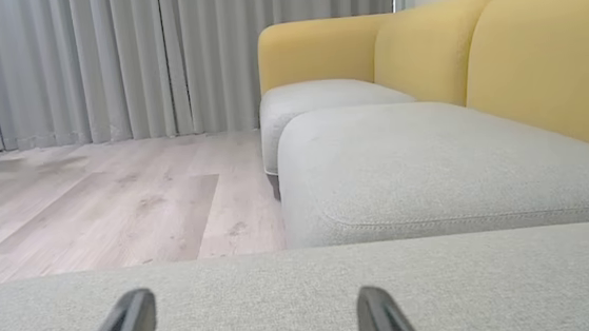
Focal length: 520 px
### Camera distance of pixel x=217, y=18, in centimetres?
about 368.4 cm

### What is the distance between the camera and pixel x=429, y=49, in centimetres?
about 203.9 cm

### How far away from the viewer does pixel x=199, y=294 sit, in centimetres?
about 40.2 cm

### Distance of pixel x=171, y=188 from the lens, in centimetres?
about 229.8 cm

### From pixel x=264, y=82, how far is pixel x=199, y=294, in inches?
about 106.9 in

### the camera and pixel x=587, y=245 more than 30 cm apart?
yep

